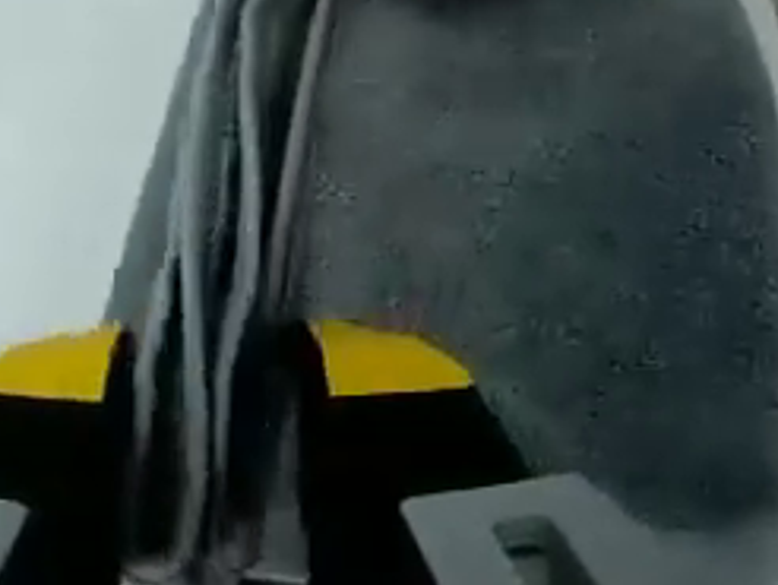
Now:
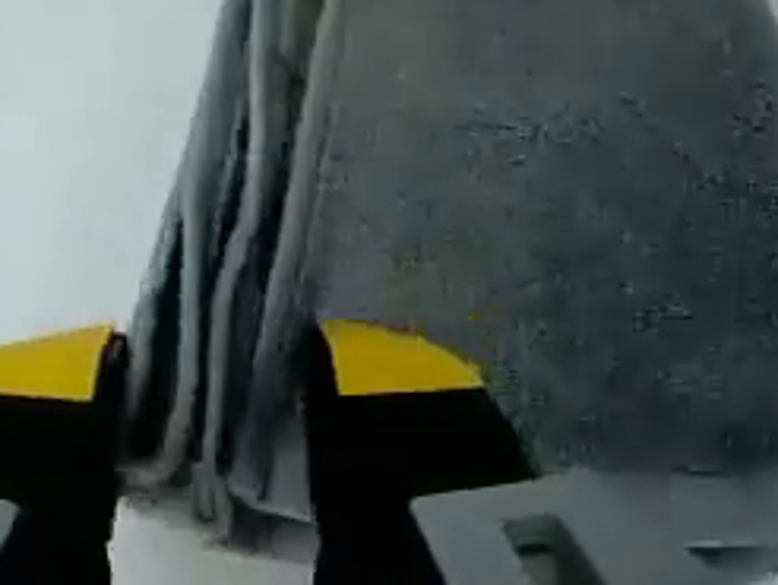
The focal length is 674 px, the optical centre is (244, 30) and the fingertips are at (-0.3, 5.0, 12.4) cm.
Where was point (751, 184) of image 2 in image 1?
[733, 228]
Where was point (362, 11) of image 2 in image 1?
[342, 40]
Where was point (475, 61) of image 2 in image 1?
[457, 96]
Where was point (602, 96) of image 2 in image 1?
[584, 132]
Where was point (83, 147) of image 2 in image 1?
[57, 169]
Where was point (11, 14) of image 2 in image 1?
out of view
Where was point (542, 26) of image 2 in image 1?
[524, 61]
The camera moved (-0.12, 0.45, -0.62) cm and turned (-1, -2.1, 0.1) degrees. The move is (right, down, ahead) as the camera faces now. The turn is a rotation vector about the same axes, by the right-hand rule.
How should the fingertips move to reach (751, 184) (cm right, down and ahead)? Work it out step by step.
In image 1: (733, 228)
Lens distortion: too large to triangulate
Depth ~ 13.4 cm
Right of the camera ~ 13.1 cm
Down from the camera ~ 4.0 cm
Offset = (right, down, depth) - fingertips = (13.1, 4.0, 13.4) - (-0.3, 5.0, 12.4) = (13.4, -1.0, 1.0) cm
Between the fingers? no
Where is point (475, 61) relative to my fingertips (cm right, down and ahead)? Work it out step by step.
In image 1: (457, 96)
Lens distortion: small
Without the rotation = (457, 96) rotated by (1, 2.1, -0.1) degrees = (484, 84)
Shift in y = 84 - 61 = 23 px
Pixels from centre = 84 - 30 = 54 px
Depth = (focal length * move down - pixels from centre * move ahead) / shift = (674 * 0.45 - 54 * (-0.62)) / 23 = (303.3 - (-33.48)) / 23 = 336.78 / 23 = 14.6 cm
Right of the camera ~ 5.2 cm
Down from the camera ~ 0.7 cm
Offset = (right, down, depth) - fingertips = (5.2, 0.7, 14.6) - (-0.3, 5.0, 12.4) = (5.5, -4.3, 2.2) cm
Between the fingers? no
